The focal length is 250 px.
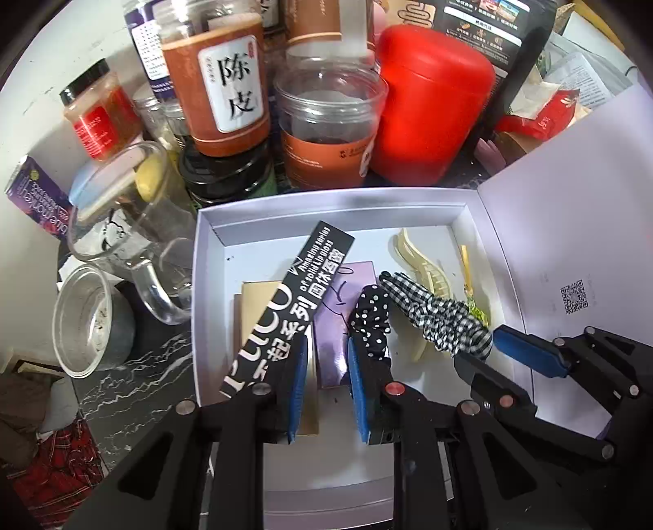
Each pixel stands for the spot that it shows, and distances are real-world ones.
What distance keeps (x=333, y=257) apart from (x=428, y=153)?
0.456ft

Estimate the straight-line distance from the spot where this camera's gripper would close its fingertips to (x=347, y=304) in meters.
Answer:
0.051

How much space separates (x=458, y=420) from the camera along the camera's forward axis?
0.200 feet

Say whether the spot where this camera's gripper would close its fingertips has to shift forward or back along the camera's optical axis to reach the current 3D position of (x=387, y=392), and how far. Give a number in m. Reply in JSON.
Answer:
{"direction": "back", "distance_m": 0.055}

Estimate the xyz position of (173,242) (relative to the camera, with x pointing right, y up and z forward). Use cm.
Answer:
(-9.3, 2.0, 13.2)

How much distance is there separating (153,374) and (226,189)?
168 millimetres

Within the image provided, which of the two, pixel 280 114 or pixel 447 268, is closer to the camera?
pixel 280 114

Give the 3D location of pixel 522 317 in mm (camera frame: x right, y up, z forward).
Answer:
(143, -31, 139)

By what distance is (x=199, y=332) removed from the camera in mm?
136

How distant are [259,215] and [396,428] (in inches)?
6.26

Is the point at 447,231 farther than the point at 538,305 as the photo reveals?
Yes

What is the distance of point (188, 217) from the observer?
14.4 cm

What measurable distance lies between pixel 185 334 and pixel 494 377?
21.9 cm

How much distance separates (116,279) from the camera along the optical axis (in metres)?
0.183

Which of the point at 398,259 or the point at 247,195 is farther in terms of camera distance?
the point at 398,259

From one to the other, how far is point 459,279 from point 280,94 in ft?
0.684

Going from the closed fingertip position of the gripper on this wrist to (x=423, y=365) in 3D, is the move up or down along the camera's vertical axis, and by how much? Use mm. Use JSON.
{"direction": "down", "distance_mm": 36}

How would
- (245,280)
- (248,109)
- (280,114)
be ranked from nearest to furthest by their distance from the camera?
(248,109)
(280,114)
(245,280)

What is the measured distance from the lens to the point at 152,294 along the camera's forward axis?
110mm

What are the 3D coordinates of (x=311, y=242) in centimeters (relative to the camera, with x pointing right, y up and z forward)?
(-0.8, 2.0, 14.8)

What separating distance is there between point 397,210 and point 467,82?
0.400ft

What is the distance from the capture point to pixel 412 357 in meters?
0.181

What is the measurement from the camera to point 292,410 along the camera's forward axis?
2.69 inches

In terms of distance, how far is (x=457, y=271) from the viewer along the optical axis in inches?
8.17

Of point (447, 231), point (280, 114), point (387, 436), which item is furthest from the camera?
point (447, 231)

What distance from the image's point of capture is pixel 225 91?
0.331 feet

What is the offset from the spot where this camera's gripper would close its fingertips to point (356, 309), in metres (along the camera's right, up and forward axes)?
(0.021, 0.012, 0.032)
